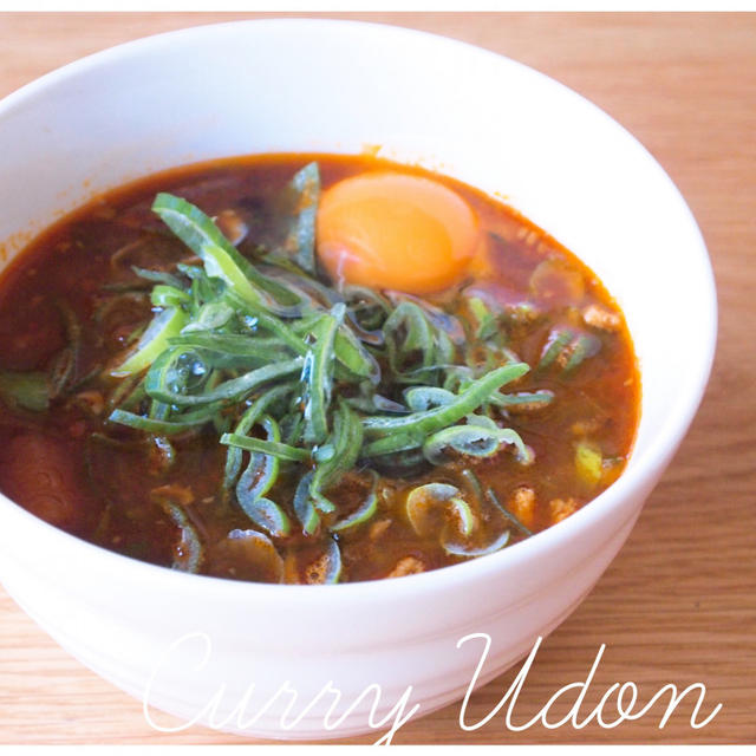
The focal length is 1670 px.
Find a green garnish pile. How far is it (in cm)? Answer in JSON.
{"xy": [318, 376], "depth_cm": 34.5}
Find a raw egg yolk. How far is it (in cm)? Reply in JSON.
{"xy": [395, 233], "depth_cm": 39.8}
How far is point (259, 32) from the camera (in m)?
0.39
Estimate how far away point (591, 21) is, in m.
0.50
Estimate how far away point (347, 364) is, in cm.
35.3
